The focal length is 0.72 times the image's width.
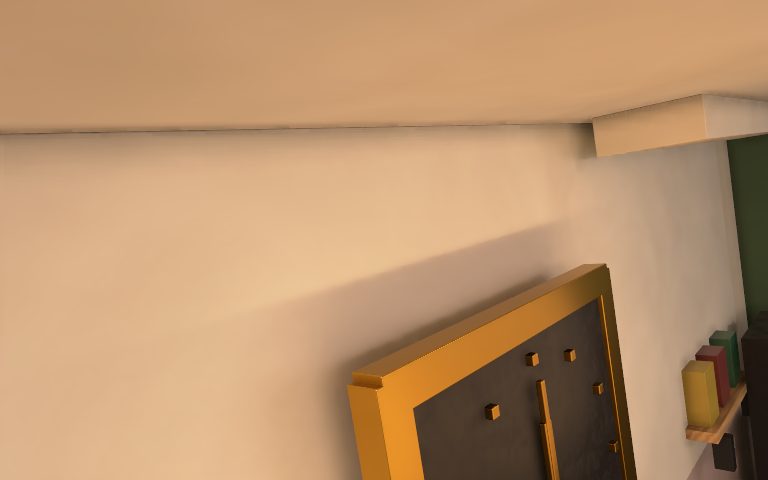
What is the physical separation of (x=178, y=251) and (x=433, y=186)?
1.319ft

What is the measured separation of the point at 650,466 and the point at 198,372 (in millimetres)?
1253

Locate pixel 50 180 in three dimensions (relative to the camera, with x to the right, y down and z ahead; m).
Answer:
(-0.267, -0.048, 0.448)

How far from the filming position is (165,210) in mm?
516

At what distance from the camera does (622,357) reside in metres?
1.286

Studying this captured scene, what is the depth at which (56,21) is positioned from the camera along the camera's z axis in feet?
0.775

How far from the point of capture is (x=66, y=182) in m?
0.457

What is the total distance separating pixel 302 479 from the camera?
60.8cm

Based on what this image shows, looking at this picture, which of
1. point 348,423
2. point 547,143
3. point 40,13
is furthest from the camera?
point 547,143

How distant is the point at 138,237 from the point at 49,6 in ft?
0.991

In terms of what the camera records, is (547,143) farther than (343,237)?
Yes

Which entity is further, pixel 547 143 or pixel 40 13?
pixel 547 143

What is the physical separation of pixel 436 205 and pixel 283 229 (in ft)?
0.913

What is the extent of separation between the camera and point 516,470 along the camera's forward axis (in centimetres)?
74.9

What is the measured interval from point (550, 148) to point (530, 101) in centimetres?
38.7

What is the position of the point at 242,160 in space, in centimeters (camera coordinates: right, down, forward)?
(-14.7, -8.2, 58.0)

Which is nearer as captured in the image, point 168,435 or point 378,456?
point 168,435

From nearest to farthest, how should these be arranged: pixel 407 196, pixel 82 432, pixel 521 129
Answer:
pixel 82 432, pixel 407 196, pixel 521 129

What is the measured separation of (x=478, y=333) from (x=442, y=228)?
188mm

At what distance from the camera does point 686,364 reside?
1635 mm

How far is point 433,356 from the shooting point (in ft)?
2.050

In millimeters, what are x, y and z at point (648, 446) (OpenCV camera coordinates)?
(646, 504, 1367)

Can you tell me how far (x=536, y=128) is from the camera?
1.057 metres
